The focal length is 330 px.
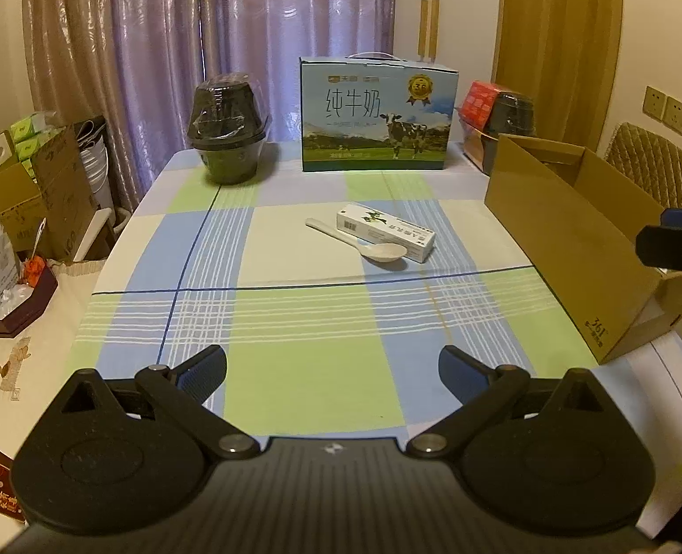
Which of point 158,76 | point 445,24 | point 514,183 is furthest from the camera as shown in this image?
point 158,76

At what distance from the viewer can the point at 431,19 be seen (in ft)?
2.61

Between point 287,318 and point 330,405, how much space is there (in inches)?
4.15

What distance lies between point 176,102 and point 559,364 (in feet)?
5.16

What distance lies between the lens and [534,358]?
0.29m

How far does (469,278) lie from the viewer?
378 mm

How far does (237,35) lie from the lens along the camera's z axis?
105.5 cm

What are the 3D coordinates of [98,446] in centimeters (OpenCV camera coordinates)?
(-5.0, 3.6, 4.8)

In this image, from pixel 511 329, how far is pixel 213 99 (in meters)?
0.50

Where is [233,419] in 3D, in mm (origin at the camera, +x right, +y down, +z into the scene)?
(-87, 117, 241)

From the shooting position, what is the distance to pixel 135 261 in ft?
1.24

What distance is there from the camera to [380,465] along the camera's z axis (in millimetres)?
55

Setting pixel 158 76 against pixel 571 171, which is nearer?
pixel 571 171

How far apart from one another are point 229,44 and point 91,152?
737 millimetres

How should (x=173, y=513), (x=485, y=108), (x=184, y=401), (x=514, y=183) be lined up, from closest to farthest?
(x=173, y=513)
(x=184, y=401)
(x=514, y=183)
(x=485, y=108)

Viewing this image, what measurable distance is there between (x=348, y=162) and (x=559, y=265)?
389 mm

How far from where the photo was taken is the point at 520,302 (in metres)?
0.35

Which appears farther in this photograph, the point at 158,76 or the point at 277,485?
the point at 158,76

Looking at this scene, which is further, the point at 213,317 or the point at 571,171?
the point at 571,171

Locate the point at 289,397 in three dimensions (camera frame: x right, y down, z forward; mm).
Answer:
(-43, 101, 262)

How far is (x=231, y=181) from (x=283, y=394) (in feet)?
1.29

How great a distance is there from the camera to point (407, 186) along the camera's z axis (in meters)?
0.54

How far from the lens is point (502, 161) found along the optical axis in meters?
0.44
